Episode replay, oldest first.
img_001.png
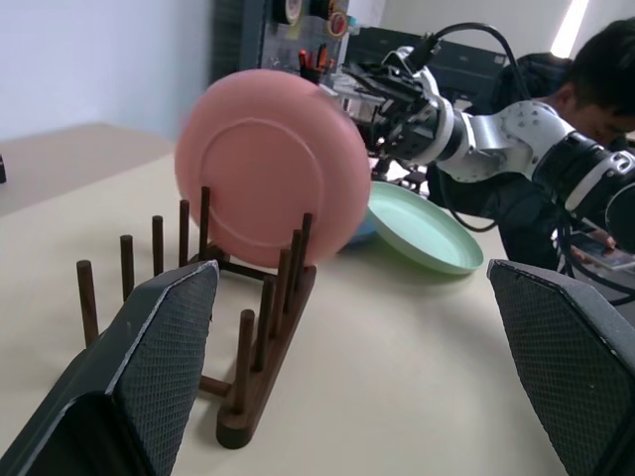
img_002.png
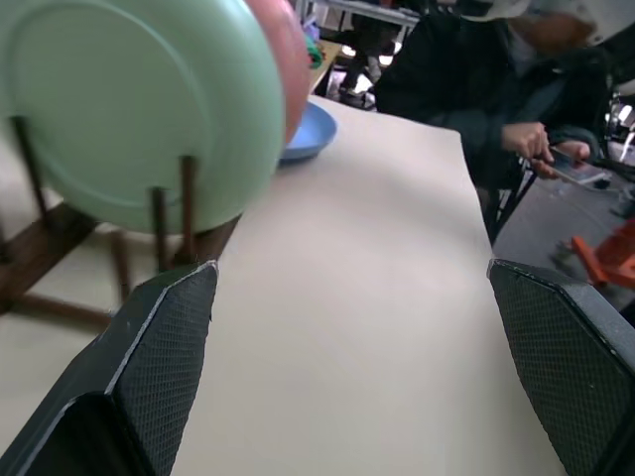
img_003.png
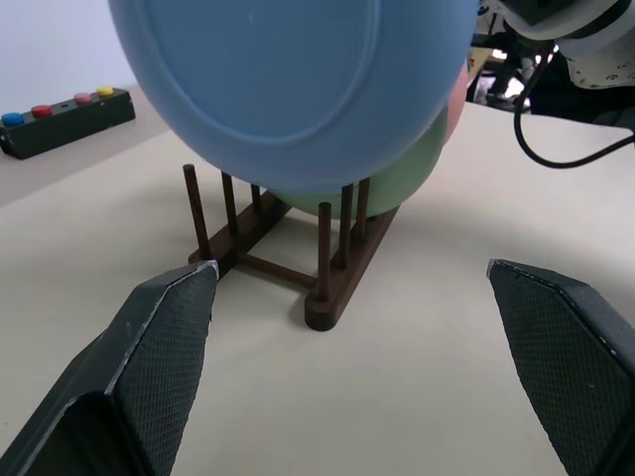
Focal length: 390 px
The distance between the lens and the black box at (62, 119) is 491 millimetres.
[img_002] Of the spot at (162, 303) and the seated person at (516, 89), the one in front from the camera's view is the spot at (162, 303).
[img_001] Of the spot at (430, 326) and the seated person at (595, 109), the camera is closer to the spot at (430, 326).
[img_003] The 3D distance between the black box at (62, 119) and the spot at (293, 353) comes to 453 millimetres.
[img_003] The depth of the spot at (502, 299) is 96 millimetres.
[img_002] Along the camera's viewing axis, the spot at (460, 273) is 343 millimetres out.
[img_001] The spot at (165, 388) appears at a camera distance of 70 millimetres.
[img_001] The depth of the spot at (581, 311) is 68 millimetres.
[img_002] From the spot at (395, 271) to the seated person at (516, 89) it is 751 millimetres.
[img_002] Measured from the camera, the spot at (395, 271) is 326 millimetres away.
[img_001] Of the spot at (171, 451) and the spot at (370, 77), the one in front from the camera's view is the spot at (171, 451).
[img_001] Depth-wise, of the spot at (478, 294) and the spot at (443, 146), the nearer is the spot at (443, 146).
